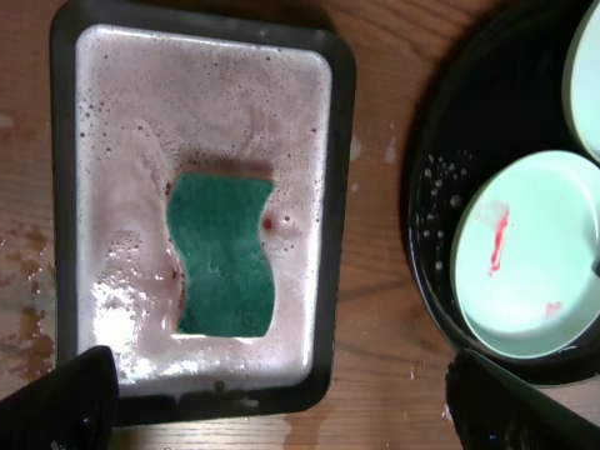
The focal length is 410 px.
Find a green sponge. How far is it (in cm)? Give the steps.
Pixel: (218, 201)
Opposite edges: (220, 176), (222, 335)
Size in the image = sqrt((222 - 220)**2 + (335 - 176)**2) = 159 px
Real size ~ 11.1 cm
Depth = focal length * real size / size in the image = 410 * 11.1 / 159 = 28.6 cm
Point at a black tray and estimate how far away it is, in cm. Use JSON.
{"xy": [218, 404], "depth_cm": 30.1}
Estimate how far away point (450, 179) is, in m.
0.342
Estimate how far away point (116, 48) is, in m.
0.262
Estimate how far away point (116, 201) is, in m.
0.276
